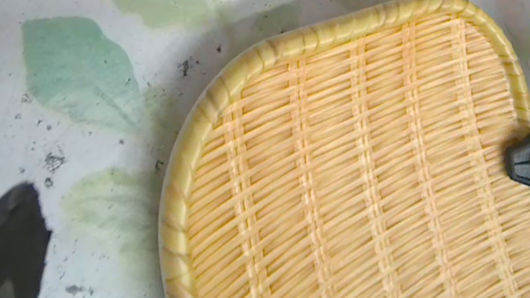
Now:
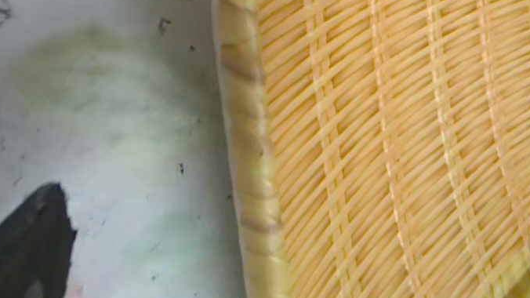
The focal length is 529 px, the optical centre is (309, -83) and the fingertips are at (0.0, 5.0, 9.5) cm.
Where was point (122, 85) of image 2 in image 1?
[130, 209]
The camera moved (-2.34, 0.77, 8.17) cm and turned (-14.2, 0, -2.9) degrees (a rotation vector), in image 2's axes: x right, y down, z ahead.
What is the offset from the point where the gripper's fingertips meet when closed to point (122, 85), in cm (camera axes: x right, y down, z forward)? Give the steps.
Match in image 1: (130, 209)
Lens distortion: small, but non-square pixels can throw off triangulation
Depth ~ 12.7 cm
Right of the camera ~ -4.5 cm
Down from the camera ~ 3.8 cm
Offset = (right, down, depth) - fingertips = (-4.5, 3.8, 12.7) - (0.0, 5.0, 9.5) = (-4.5, -1.2, 3.2) cm
Would the fingertips close on that exact spot? no
